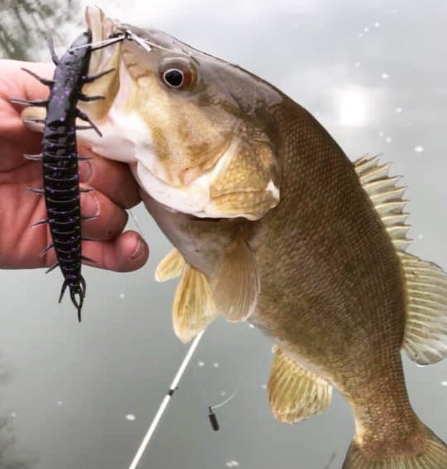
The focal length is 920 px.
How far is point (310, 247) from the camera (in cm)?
45.2
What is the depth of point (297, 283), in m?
0.458
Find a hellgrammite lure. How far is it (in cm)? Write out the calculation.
Location: (66, 161)
Edges: (78, 318), (82, 33)
Span in pixels = √((82 − 78)² + (318 − 33)²) = 285 px
True span ≈ 11.5 cm
Depth = focal length × true span ÷ span in pixels = 920 × 11.5 ÷ 285 = 37.1 cm
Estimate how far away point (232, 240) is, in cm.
43.8
